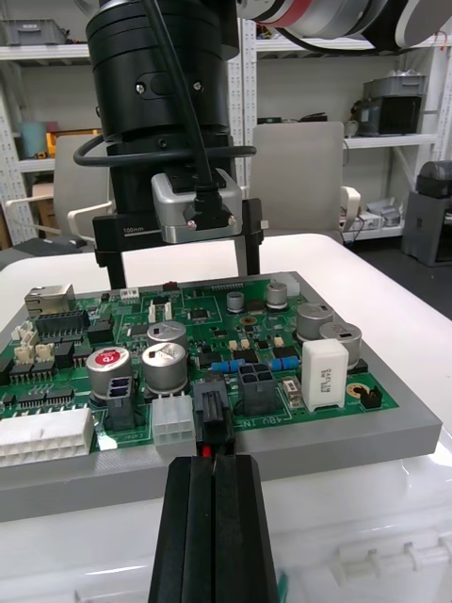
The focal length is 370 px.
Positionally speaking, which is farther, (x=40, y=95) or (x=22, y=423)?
(x=40, y=95)

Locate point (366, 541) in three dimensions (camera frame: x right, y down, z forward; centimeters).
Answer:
(5.6, 9.4, 14.1)

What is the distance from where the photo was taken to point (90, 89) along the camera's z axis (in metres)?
2.37

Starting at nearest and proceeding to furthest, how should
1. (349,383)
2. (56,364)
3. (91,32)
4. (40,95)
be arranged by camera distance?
(349,383) → (56,364) → (91,32) → (40,95)

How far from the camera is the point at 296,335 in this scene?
184 mm

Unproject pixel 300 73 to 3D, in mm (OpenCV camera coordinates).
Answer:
(545, -1581, 2557)

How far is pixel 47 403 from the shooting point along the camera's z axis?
0.503 ft

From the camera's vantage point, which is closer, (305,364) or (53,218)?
(305,364)

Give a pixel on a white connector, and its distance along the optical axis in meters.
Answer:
(172, 426), 0.125 meters

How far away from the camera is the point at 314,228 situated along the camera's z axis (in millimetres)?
1729

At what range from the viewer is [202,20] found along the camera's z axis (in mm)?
215

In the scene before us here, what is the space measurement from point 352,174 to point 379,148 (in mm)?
257

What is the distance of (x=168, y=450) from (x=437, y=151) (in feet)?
9.89

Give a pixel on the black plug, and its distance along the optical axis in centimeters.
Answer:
(212, 410), 12.4 centimeters

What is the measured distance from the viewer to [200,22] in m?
0.21

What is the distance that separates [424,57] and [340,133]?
136.2 centimetres

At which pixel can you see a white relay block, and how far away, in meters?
(322, 370), 0.132 meters

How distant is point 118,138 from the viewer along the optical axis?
231mm

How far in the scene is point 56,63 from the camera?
2.19 meters

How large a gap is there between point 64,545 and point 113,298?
14.2 centimetres
